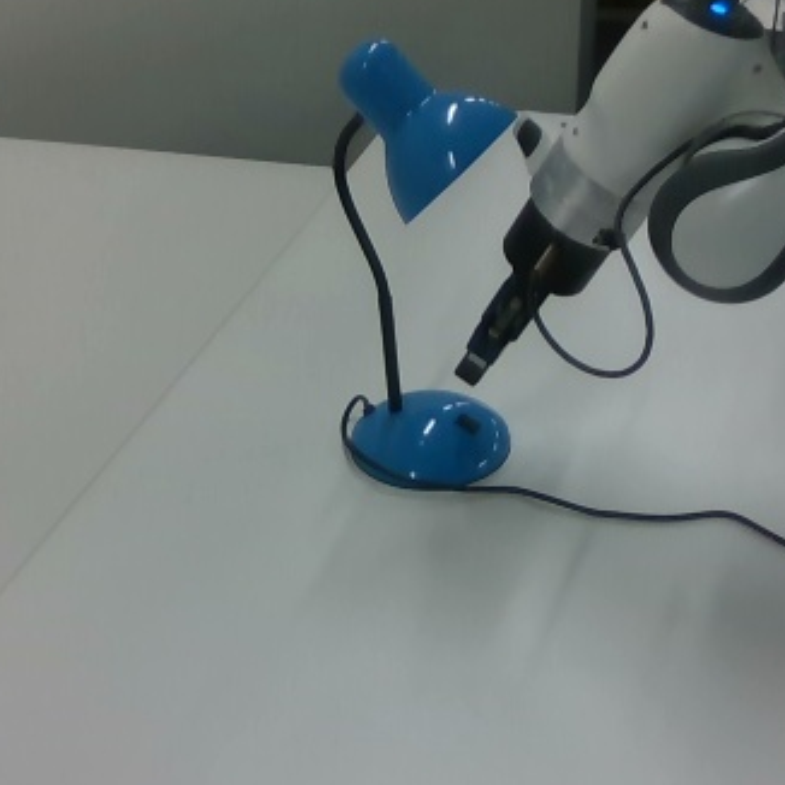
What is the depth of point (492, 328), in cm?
112.5
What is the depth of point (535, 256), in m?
1.102
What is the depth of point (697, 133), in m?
1.012
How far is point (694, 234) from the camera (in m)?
0.942
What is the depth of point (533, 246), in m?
1.100
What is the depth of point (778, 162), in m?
0.911
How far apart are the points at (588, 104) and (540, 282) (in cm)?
13.8
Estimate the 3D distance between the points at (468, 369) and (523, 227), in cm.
14.9
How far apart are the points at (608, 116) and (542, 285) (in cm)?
14.4
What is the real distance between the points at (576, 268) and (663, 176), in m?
0.096
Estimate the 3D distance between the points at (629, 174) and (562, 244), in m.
0.078
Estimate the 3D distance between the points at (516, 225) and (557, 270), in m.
0.049
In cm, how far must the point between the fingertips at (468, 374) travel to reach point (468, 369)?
1.7
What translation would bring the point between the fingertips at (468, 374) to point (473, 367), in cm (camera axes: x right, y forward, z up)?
0.2, -2.3, 0.4
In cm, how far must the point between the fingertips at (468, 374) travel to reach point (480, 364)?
2.8
